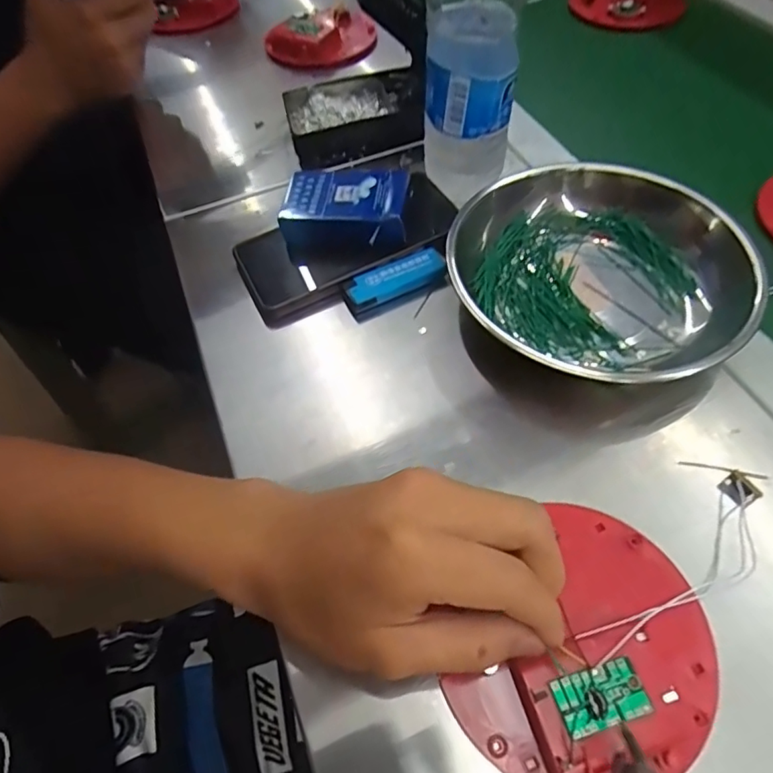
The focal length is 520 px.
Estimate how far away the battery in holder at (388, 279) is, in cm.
37.3
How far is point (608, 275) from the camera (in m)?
0.304
